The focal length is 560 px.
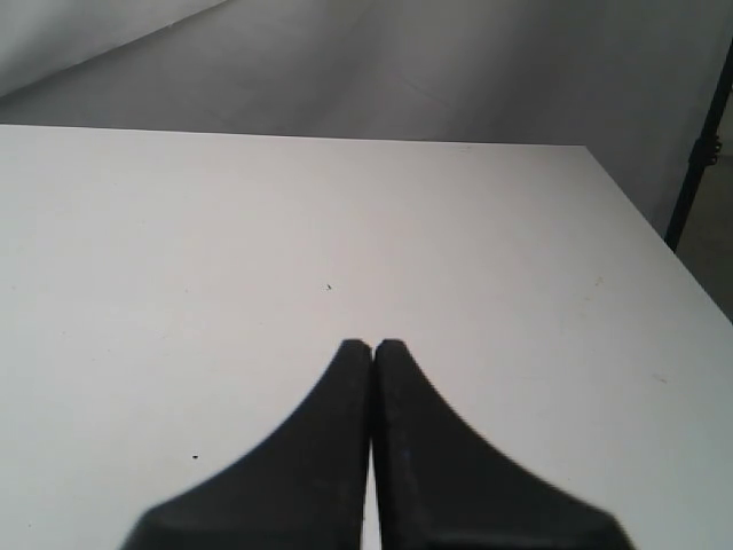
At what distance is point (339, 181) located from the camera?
59.0 cm

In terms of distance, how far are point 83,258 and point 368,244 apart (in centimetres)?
23.1

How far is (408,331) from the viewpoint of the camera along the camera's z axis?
0.40 m

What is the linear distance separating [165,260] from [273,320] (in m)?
0.12

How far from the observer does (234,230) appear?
0.50 m

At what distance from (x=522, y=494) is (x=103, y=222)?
1.652ft

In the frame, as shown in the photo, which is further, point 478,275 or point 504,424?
point 478,275

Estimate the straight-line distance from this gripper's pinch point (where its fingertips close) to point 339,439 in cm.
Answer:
4.5

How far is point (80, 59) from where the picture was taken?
2.753 feet

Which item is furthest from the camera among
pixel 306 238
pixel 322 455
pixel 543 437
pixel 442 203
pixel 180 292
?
pixel 442 203

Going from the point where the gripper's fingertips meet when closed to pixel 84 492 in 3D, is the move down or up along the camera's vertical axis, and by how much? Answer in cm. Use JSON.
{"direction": "down", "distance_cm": 8.8}

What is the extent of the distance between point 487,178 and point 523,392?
309 mm

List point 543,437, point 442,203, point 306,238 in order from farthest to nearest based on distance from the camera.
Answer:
point 442,203, point 306,238, point 543,437

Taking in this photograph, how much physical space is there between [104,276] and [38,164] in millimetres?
228

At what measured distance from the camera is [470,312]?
0.42 metres

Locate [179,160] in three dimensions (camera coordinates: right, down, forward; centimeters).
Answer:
(-20.0, -9.8, 61.0)

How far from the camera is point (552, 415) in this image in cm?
34.8

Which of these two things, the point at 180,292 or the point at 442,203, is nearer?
the point at 180,292

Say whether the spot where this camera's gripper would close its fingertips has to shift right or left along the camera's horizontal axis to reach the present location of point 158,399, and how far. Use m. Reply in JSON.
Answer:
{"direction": "left", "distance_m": 0.125}

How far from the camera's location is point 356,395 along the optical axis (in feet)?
0.30

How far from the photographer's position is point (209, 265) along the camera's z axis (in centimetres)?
45.5

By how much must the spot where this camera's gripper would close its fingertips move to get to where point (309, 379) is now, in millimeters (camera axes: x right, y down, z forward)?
(-37, 47, 239)

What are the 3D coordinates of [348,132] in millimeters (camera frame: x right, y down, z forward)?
(-27, -197, 927)

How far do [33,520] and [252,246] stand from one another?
254 millimetres

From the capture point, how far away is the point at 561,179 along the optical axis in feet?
2.04

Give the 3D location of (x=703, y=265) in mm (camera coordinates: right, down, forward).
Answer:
(600, 23, 1010)

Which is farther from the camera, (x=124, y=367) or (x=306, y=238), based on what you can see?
(x=306, y=238)
